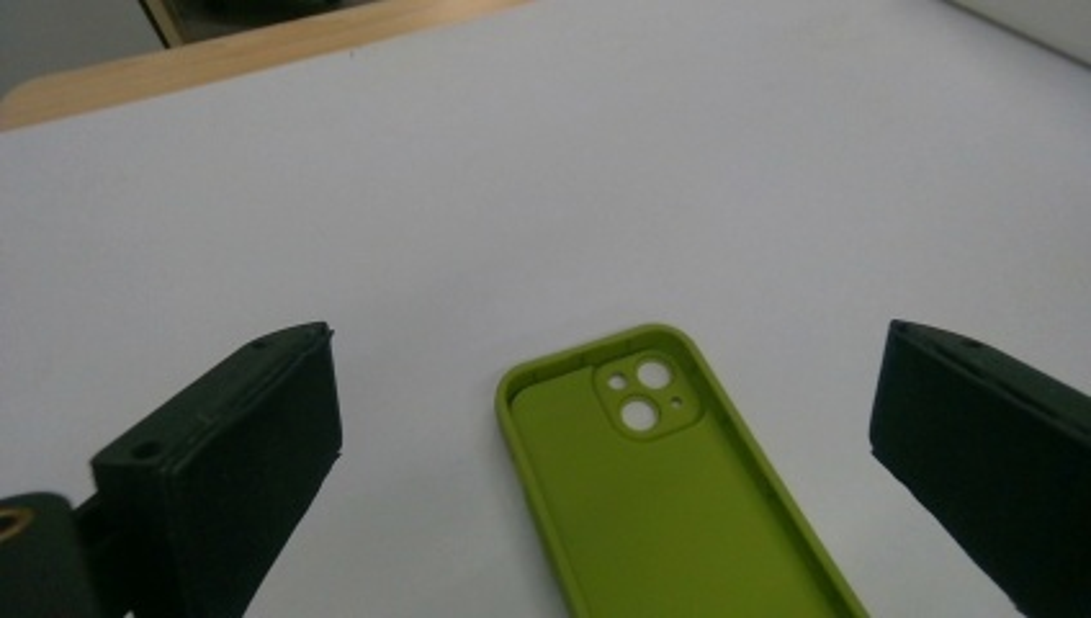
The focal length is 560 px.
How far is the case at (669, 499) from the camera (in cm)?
18.4
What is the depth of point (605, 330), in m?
0.22
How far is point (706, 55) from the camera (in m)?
0.35
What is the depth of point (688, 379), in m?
0.21
